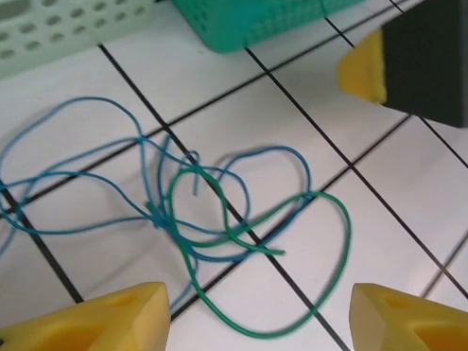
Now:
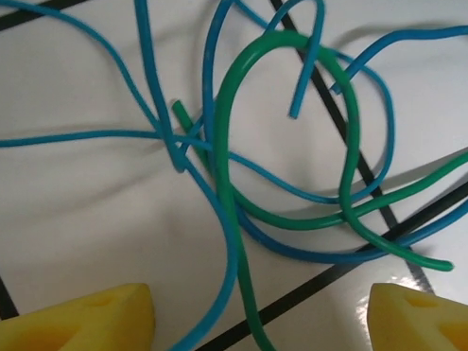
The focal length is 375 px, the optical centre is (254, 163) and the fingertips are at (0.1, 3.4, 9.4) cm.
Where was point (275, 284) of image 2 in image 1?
[207, 274]
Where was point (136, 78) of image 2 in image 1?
[128, 194]
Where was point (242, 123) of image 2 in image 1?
[178, 205]
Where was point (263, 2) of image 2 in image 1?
[179, 152]
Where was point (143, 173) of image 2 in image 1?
[139, 236]
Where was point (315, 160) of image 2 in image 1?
[212, 216]
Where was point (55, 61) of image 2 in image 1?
[88, 193]
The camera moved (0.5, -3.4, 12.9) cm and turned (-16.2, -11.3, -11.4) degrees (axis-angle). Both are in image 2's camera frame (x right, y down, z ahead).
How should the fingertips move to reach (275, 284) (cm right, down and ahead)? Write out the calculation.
In image 1: (207, 274)
Lens distortion: small
Without the rotation = (207, 274) rotated by (16.2, 11.3, 11.4) degrees = (272, 161)
Disparity in y = 161 − 284 = -123 px
Pixels from centre = 161 − 163 = -2 px
Depth = (focal length × move down − pixels from centre × move ahead) / disparity = (375 × (-3.4) − (-2) × 12.9) / (-123) = (-1275 − (-25.8)) / (-123) = -1249.2 / (-123) = 10.2 cm
Right of the camera = (x − centre x) × depth / focal length = (275 − 254) × 10.2 / 375 = 0.6 cm
Down from the camera = (y − centre y) × depth / focal length = (284 − 163) × 10.2 / 375 = 3.3 cm
From the fingertips = (right, down, depth) − fingertips = (0.6, 3.3, 10.2) − (0.1, 3.4, 9.4) = (0.5, -0.1, 0.8) cm
Would the fingertips close on that exact spot? maybe
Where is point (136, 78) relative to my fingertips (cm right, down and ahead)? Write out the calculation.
In image 1: (128, 194)
Lens distortion: small
Without the rotation = (128, 194) rotated by (16.2, 11.3, 11.4) degrees = (211, 70)
Disparity in x = 211 − 136 = 75 px
Pixels from centre = 211 − 254 = -43 px
Depth = (focal length × move right − pixels from centre × move ahead) / disparity = (375 × 0.5 − (-43) × 12.9) / 75 = (187.5 − (-554.7)) / 75 = 742.2 / 75 = 9.9 cm
Right of the camera = (x − centre x) × depth / focal length = (136 − 254) × 9.9 / 375 = -3.1 cm
Down from the camera = (y − centre y) × depth / focal length = (78 − 163) × 9.9 / 375 = -2.2 cm
From the fingertips = (right, down, depth) − fingertips = (-3.1, -2.2, 9.9) − (0.1, 3.4, 9.4) = (-3.2, -5.6, 0.5) cm
Would the fingertips close on that exact spot? no
